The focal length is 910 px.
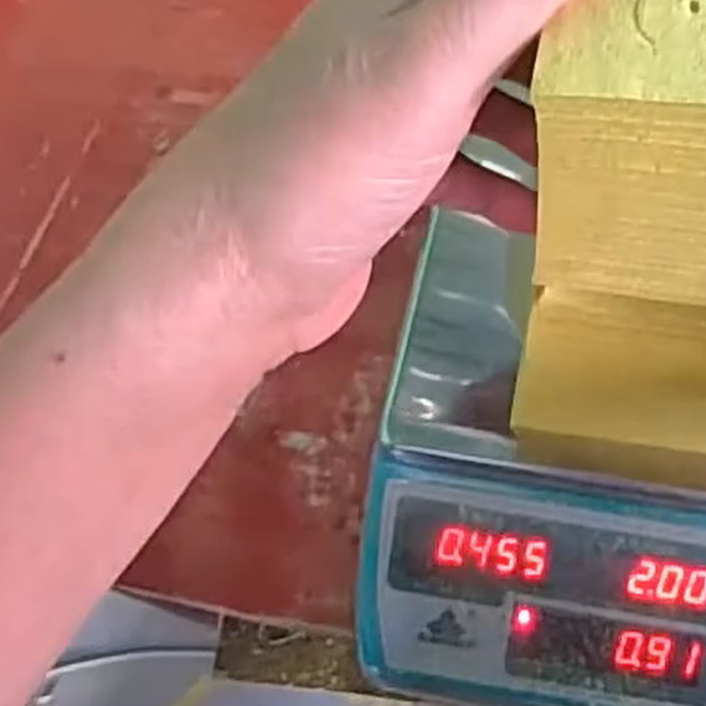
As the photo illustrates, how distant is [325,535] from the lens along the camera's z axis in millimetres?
485

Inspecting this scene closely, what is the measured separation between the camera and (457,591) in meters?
0.413

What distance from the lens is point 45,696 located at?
131.1 centimetres

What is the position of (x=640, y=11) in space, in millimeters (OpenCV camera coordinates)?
(57, -68, 171)

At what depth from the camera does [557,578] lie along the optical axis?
40.0 centimetres

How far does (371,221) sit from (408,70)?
31mm

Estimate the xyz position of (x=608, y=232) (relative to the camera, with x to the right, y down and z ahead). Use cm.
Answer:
(6.6, -3.1, 22.5)

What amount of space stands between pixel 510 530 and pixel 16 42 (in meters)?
0.464

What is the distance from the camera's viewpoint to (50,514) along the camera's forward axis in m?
0.208

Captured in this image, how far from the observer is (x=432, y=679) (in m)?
0.420

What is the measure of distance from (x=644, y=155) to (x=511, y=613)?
0.895ft

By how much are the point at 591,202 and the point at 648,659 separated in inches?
10.29

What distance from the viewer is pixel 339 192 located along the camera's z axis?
183 millimetres

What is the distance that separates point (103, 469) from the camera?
20.8 centimetres

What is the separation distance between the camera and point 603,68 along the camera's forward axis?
0.555 ft

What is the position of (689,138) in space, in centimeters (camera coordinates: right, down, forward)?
(6.9, -4.4, 17.6)
